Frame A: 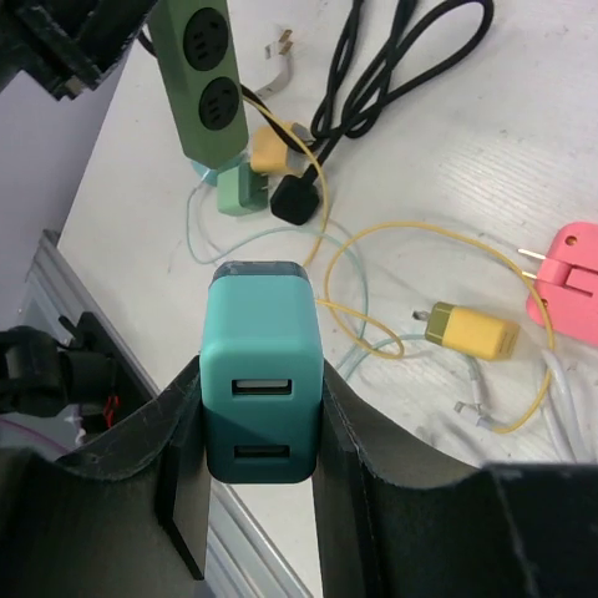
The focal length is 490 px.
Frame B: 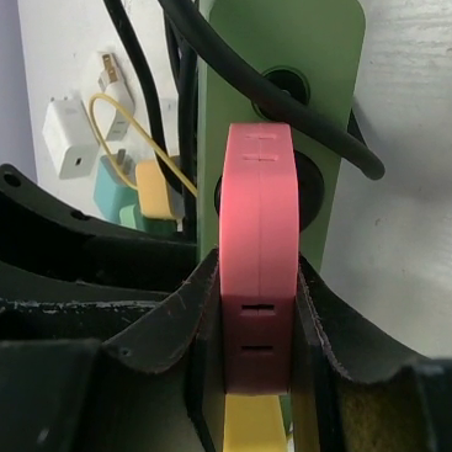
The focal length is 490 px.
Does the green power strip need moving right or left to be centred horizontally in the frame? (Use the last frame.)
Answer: left
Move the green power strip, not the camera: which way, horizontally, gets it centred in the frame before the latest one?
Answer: right
